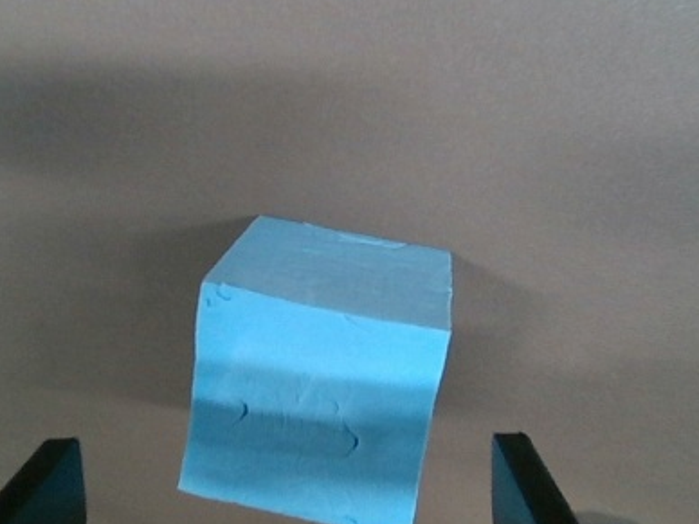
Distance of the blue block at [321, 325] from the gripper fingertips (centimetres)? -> 3.7
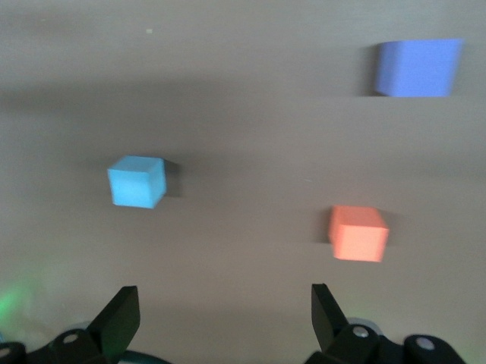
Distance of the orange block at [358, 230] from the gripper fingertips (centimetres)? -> 31.2
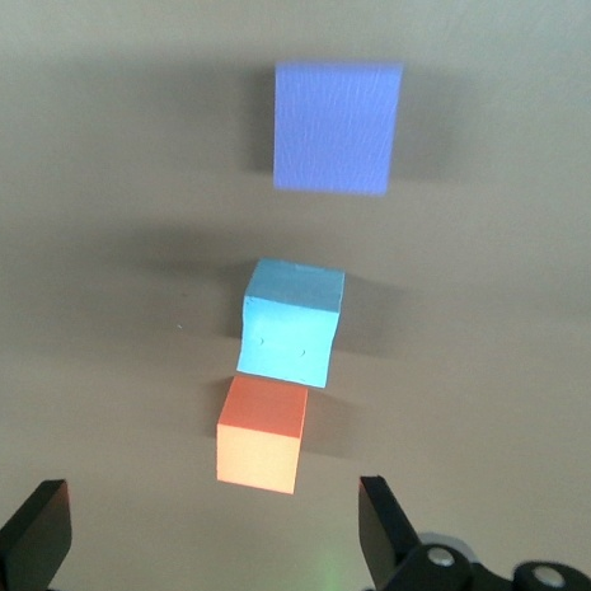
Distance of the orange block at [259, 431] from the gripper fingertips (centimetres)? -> 20.6
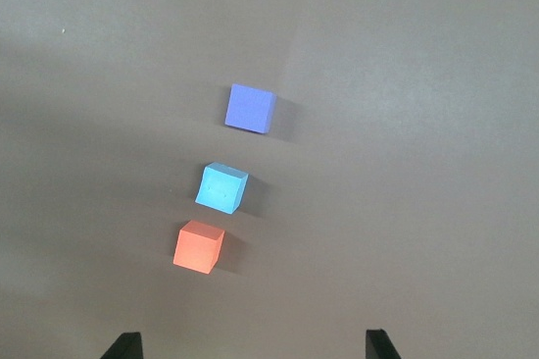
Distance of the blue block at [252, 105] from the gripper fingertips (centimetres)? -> 43.9
